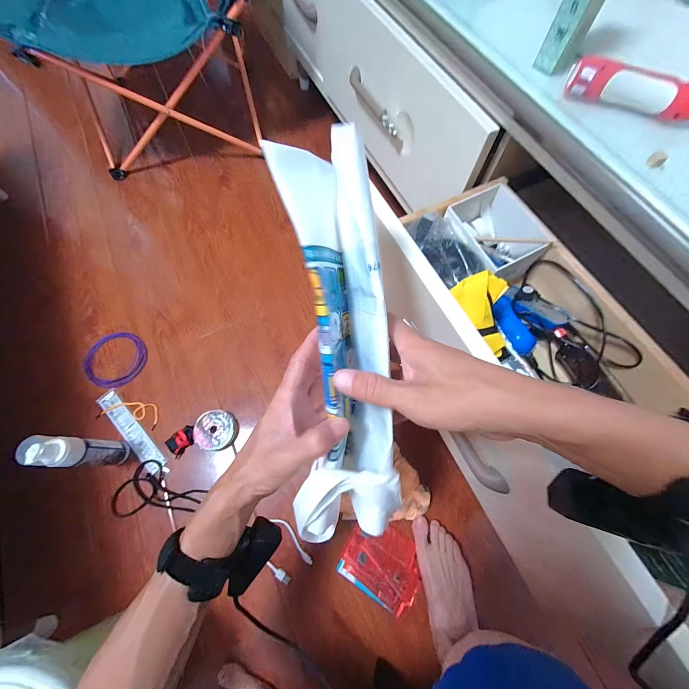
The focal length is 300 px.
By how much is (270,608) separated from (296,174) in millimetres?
662

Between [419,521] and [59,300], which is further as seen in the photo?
[59,300]

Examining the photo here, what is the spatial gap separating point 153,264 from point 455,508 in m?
0.918

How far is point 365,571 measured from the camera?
52.2 cm

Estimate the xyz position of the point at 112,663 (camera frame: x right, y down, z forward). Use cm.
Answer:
(-18.1, 24.9, 23.1)

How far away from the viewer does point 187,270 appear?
76.7cm

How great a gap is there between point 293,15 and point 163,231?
68.5 centimetres

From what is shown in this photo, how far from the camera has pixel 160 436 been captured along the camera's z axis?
24.11 inches

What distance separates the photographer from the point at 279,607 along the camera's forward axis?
1.703 ft

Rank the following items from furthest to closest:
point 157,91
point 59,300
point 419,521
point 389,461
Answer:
point 157,91 → point 59,300 → point 419,521 → point 389,461

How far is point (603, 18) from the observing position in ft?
1.175

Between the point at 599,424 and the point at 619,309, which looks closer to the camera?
the point at 599,424

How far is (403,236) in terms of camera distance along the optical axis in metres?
0.341

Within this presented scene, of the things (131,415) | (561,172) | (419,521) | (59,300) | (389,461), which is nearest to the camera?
(389,461)

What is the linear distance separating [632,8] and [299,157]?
47.7cm

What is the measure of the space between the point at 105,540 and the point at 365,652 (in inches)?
21.25

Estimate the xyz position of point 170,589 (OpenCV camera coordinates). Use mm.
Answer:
(-144, 202, 245)

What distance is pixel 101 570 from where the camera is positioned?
60.2 cm

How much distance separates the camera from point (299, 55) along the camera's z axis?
872 mm

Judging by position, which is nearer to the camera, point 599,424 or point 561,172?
point 599,424

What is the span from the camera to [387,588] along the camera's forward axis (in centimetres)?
51.5

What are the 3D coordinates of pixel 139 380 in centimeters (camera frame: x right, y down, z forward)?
(-46.2, 8.0, 66.8)

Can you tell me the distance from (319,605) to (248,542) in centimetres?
36.3
